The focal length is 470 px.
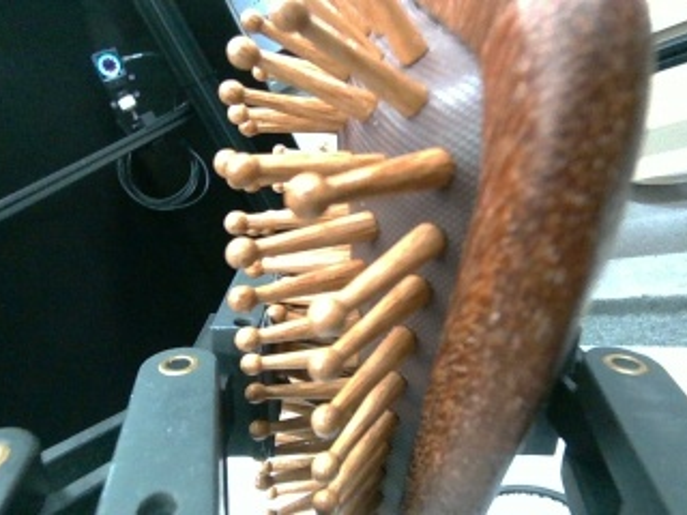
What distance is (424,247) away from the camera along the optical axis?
0.067 m

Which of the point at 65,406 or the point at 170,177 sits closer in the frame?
the point at 65,406

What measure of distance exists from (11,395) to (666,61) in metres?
1.520

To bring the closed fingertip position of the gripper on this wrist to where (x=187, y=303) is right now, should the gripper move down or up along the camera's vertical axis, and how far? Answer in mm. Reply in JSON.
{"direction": "down", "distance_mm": 135}

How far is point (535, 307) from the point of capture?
2.10 inches

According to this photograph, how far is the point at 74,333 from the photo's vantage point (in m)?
1.190

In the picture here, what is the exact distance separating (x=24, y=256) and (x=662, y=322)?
1.633m

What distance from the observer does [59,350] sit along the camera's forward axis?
1161 millimetres

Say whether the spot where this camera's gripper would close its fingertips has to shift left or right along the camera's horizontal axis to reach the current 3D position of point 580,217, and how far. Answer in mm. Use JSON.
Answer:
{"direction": "right", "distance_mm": 19}

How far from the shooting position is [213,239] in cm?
147.3

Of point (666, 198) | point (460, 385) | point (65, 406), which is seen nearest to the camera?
point (460, 385)

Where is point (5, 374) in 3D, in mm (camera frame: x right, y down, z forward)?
(-800, 277, 1074)

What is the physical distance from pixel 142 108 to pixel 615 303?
1.474m

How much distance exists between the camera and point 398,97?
68 millimetres

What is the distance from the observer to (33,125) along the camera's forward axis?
110.8cm

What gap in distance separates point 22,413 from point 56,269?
0.355 meters

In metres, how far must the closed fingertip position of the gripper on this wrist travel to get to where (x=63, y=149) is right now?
1.302

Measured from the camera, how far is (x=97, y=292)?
4.061 ft

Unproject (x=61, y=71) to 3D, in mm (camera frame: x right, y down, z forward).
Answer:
(-713, -469, 1150)

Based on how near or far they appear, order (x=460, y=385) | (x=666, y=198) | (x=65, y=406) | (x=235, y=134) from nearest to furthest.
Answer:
(x=460, y=385) → (x=65, y=406) → (x=235, y=134) → (x=666, y=198)

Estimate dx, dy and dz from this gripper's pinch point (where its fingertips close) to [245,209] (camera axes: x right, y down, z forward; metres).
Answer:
(-0.330, -0.167, 1.425)

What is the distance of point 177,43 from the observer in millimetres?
1252

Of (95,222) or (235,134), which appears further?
(235,134)

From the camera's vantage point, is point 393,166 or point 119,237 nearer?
point 393,166

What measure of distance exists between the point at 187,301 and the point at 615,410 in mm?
1454

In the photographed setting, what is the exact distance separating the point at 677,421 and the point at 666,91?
4.252ft

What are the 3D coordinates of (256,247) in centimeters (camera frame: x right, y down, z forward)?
(-1.6, -0.2, 8.5)
